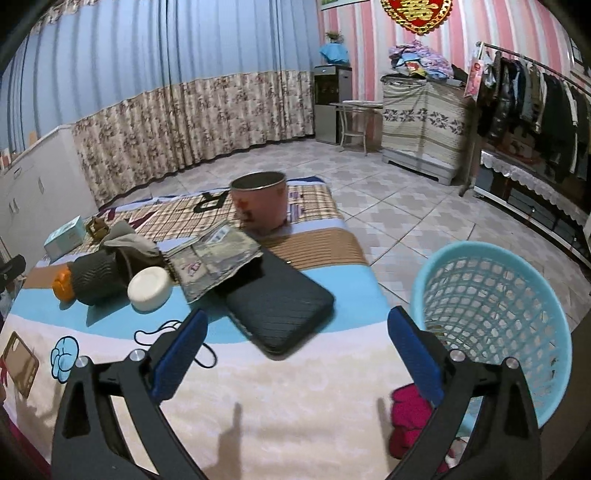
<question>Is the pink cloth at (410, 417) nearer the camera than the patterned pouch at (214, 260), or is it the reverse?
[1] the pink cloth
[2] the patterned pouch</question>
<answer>1</answer>
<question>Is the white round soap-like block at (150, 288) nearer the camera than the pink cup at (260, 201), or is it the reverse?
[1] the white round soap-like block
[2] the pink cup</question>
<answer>1</answer>
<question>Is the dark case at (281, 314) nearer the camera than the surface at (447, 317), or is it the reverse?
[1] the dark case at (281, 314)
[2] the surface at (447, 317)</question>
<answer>1</answer>
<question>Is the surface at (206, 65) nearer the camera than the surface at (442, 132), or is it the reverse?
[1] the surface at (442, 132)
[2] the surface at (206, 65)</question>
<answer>1</answer>
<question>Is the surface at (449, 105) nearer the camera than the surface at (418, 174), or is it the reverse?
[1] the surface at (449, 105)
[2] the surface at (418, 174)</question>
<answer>1</answer>
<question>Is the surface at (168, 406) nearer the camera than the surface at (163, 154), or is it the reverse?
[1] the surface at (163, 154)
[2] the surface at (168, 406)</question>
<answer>2</answer>
